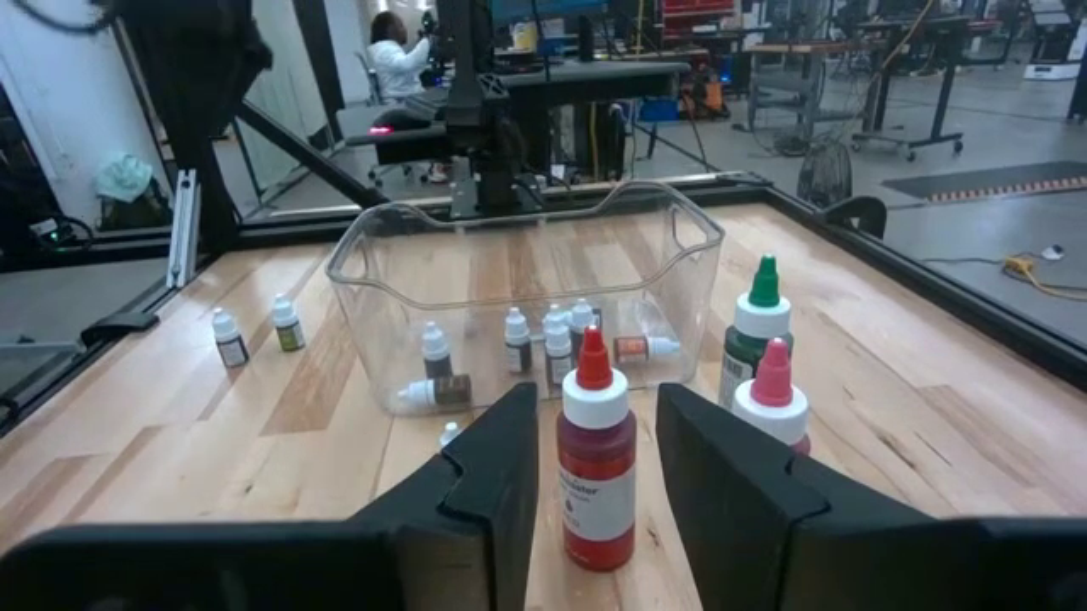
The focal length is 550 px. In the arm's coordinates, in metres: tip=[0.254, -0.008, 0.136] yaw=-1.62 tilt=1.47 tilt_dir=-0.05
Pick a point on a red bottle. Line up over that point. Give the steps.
Red bottle: pixel (595, 450)
Where the gripper would land: below the image
Gap right in the image ≈ 0.009 m
Gap up in the image ≈ 0.086 m
Image right, in the arm's axes = (cos(yaw), sin(yaw)) = (cos(-1.62), sin(-1.62)) = (-0.049, -0.999)
Image up, in the arm's axes = (-sin(yaw), cos(yaw)) = (0.999, -0.049)
Move = gap right × image right + gap up × image up = 0.009 × (-0.049, -0.999) + 0.086 × (0.999, -0.049) = (0.085, -0.013) m
Goal = tip + move = (0.254, -0.008) + (0.085, -0.013) = (0.339, -0.021) m
Distance to move = √(0.085² + (-0.013)²) = 0.086 m
Lined up before moving (within 0.02 m)? 0.086 ≥ 0.02, so no
